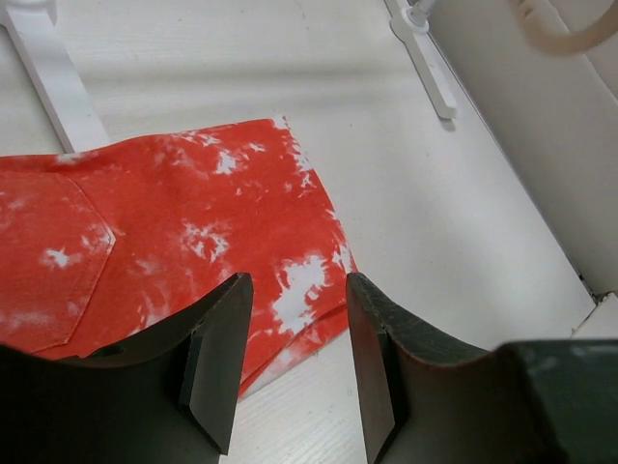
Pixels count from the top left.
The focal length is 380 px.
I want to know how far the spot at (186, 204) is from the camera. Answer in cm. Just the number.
27.3

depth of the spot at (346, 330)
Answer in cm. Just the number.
35.3

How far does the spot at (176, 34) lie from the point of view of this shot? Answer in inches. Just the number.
15.6

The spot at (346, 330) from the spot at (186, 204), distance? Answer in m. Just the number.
0.183

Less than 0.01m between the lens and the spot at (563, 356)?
No

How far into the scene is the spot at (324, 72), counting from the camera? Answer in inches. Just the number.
19.0

